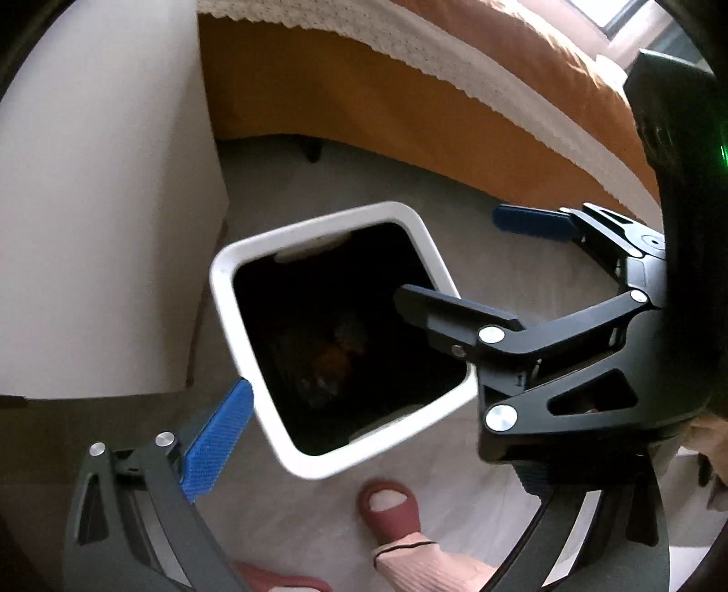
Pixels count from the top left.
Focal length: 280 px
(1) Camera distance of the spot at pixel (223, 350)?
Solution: 45.3 centimeters
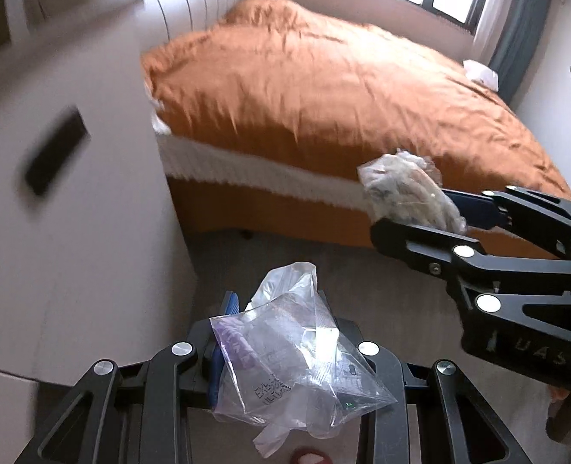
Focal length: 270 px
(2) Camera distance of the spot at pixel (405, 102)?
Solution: 66.7 centimeters
